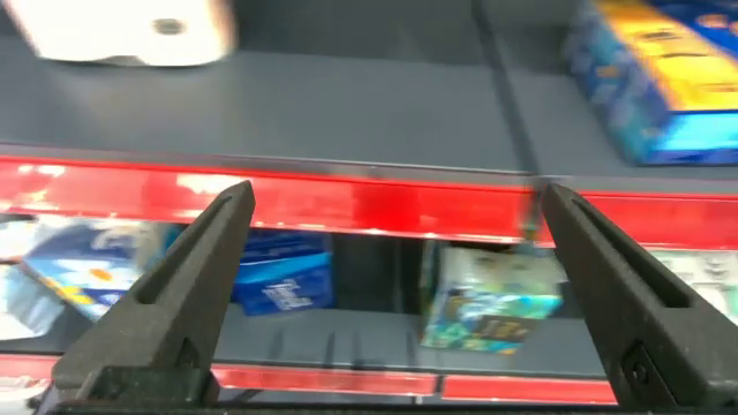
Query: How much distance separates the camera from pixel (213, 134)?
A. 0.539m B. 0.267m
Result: B
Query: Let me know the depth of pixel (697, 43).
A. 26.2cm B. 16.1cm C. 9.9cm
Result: A
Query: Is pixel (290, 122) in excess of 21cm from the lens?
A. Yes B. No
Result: A
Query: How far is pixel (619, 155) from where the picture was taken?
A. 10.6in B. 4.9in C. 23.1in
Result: A
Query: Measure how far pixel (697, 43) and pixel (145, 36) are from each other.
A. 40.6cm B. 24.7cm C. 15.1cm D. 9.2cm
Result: A
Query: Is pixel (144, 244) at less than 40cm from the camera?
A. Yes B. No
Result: B
